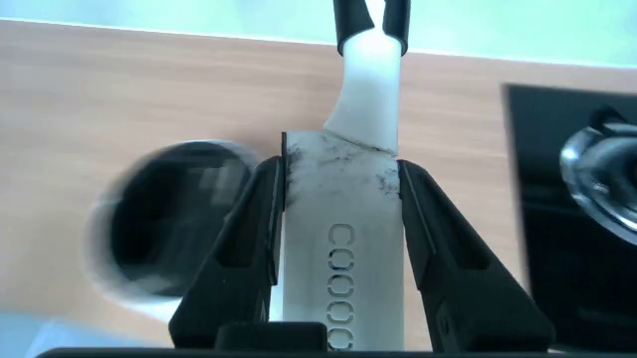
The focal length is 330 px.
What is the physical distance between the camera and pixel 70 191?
55.2 cm

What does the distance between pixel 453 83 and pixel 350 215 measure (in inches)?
22.68

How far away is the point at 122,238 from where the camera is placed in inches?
10.98

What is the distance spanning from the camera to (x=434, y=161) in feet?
1.741

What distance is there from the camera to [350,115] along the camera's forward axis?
0.447 feet

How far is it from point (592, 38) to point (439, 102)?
0.252 meters

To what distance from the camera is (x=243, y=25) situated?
67.0 cm

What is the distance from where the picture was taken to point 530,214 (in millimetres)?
463

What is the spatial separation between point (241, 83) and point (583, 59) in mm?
636

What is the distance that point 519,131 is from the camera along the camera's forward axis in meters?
0.547

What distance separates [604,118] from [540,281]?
31.5 cm

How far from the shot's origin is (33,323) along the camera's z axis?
43.1cm

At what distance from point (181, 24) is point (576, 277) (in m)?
0.838

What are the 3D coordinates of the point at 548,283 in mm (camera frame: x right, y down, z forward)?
(298, 132, 412)

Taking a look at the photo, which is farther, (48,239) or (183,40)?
(183,40)

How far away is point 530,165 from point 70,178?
777mm

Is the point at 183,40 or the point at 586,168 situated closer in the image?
the point at 586,168

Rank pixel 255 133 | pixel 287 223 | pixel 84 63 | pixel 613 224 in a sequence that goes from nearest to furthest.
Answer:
1. pixel 287 223
2. pixel 613 224
3. pixel 255 133
4. pixel 84 63

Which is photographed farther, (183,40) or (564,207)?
(183,40)

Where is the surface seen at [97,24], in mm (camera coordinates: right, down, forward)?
(-526, -377, 770)

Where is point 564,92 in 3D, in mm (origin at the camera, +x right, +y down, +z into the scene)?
(437, -155, 562)

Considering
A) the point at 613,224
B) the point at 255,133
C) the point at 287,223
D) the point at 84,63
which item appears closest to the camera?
the point at 287,223

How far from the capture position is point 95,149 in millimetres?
606
